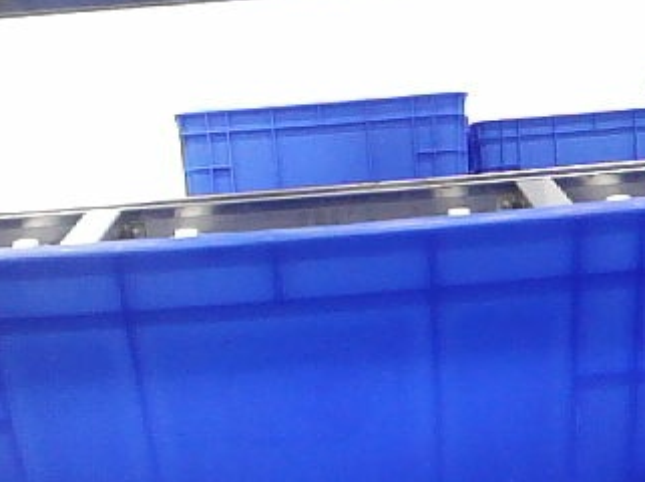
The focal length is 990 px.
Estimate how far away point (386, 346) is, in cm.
45.7
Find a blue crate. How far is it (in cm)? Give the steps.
Location: (396, 139)
Endpoints: (184, 155), (466, 132)
Apparent span = sqrt((466 - 184)^2 + (155 - 132)^2) = 283 px
Real span: about 42.3 cm
Depth = focal length * real span / apparent span = 990 * 42.3 / 283 = 148.0 cm
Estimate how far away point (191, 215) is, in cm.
111.1
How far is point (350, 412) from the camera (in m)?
0.470
